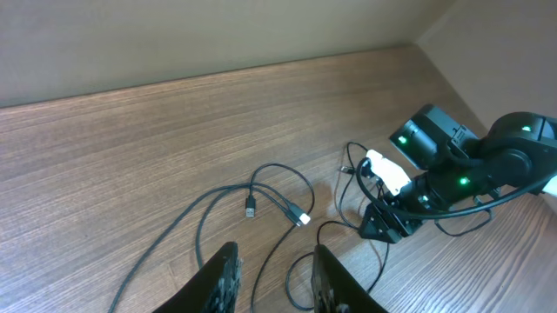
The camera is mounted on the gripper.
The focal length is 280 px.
### Quick one: lateral offset from the jaws to the small plug @ (x=250, y=201) (centimetres)? Digits only. Count right as positive.
-4.5

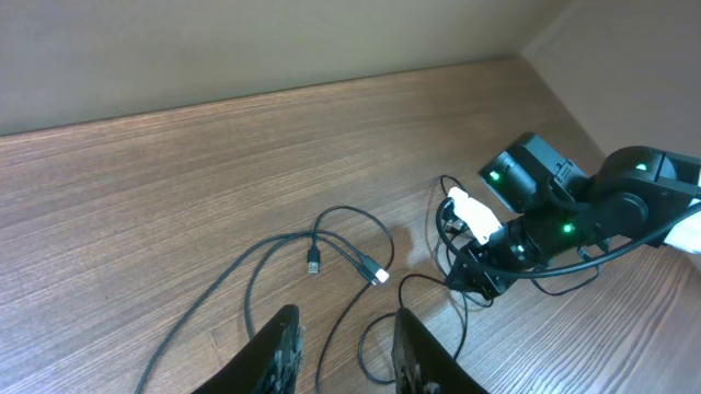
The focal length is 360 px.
### Quick one: lateral offset from the jaws to the small plug @ (x=312, y=255) (centimetres)? Digits only. Use signs: + is right.
-4.8

